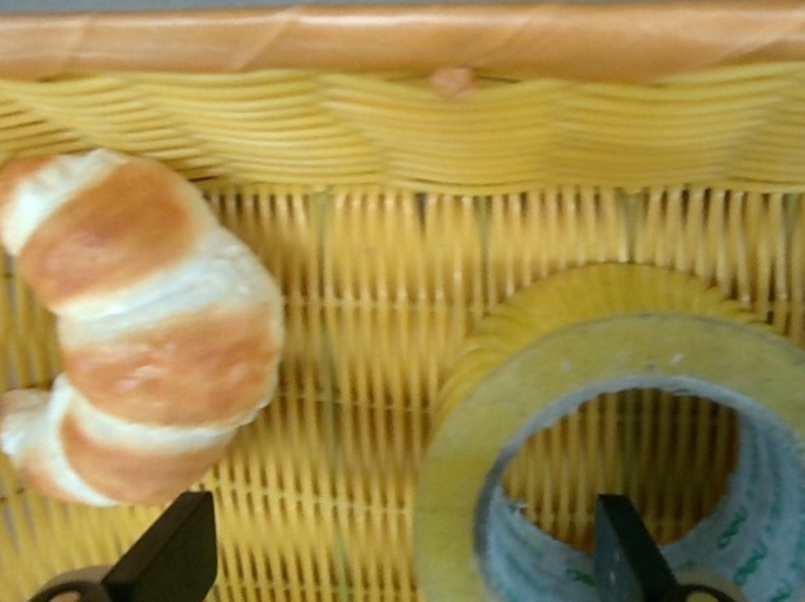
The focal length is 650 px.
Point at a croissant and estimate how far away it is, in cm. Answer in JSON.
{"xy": [165, 305], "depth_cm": 15.0}
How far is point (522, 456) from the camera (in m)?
0.201
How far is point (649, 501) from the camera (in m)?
0.200
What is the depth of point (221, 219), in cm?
19.1
